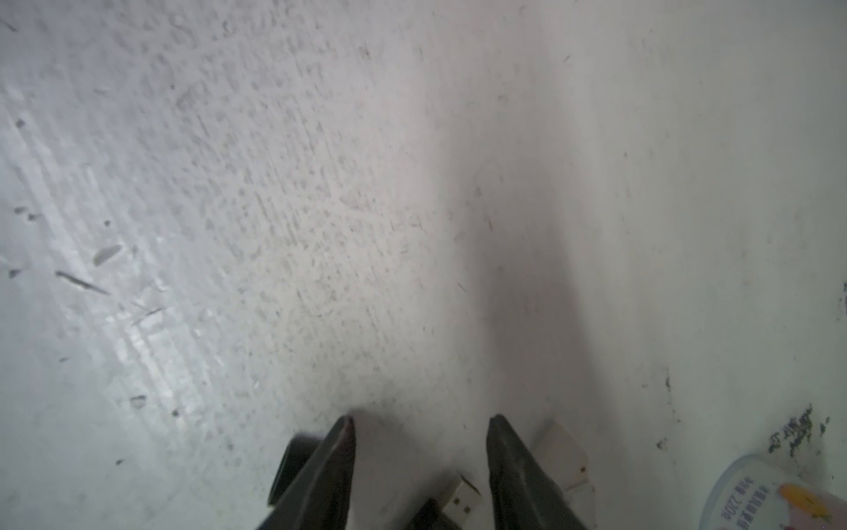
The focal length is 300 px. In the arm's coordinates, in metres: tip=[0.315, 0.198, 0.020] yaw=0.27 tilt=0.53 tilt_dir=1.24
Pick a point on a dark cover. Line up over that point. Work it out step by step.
Dark cover: at (291, 463)
Spot straight below the gripper: (413, 416)
Error right in the picture ≈ -0.039 m
Error up in the picture ≈ -0.007 m
Picture right, in the arm's axes = (cos(yaw), sin(yaw)) = (cos(0.27), sin(0.27)) = (0.964, 0.267)
Picture up, in the arm's axes = (-sin(yaw), cos(yaw)) = (-0.267, 0.964)
Move = error right × picture right + error up × picture up = -0.039 × (0.964, 0.267) + (-0.007) × (-0.267, 0.964) = (-0.036, -0.017) m
Target = tip + move = (0.315, 0.198) + (-0.036, -0.017) = (0.279, 0.181) m
Length of the move = √((-0.036)² + (-0.017)²) = 0.040 m
Lined up before moving (within 0.02 m)? 0.040 ≥ 0.02, so no
